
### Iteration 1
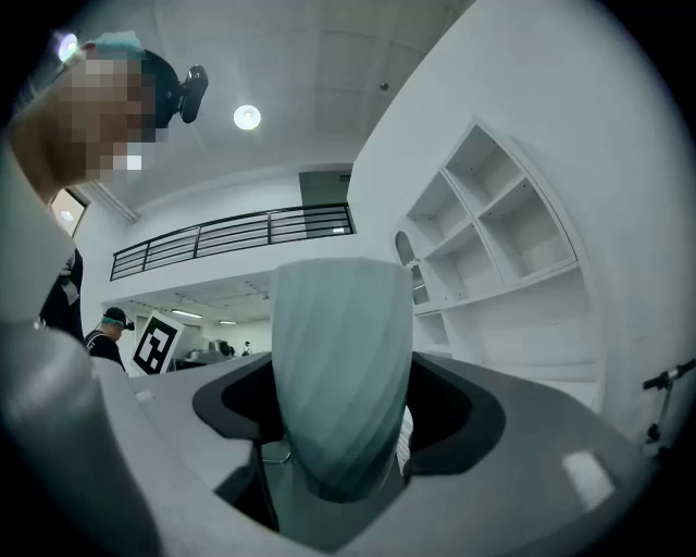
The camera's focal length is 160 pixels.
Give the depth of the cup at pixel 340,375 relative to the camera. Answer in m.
0.05 metres.
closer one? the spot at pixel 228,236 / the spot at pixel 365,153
The spot at pixel 365,153.
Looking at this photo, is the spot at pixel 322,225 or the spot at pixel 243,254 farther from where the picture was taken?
The spot at pixel 322,225.

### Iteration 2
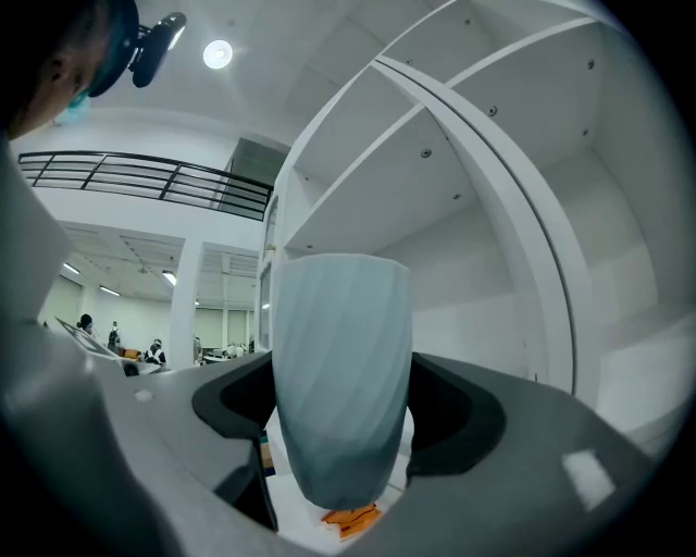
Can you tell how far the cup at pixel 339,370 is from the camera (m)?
0.05 metres.
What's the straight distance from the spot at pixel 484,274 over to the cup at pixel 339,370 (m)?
0.32 metres.
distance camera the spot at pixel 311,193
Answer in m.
0.50 metres.

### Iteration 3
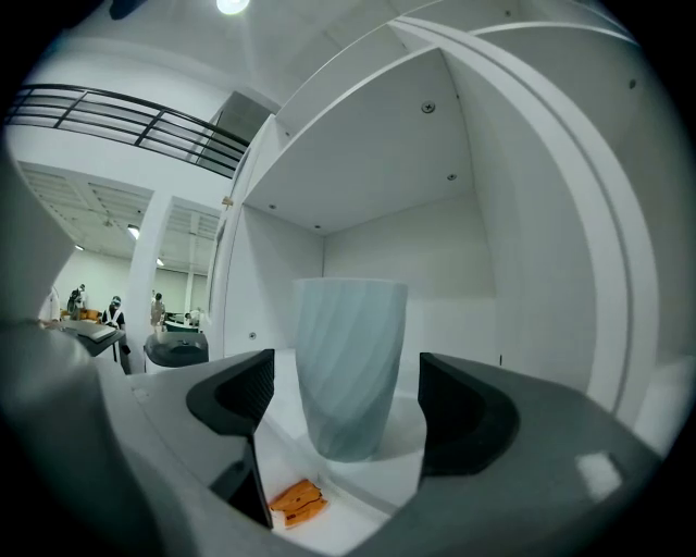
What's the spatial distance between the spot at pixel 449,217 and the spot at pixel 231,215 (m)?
0.42 metres.
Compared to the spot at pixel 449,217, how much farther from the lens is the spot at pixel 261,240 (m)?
0.07 metres.
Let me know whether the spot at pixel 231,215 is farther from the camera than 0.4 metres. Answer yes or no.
No.
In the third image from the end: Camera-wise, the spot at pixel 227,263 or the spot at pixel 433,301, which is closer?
The spot at pixel 433,301.
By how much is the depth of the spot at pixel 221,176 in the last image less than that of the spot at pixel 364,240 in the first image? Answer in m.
1.02 metres.
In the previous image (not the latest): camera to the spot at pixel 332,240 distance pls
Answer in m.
0.38 metres.
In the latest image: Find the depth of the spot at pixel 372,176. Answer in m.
0.23 metres.
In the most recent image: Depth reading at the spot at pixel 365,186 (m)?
0.25 metres.
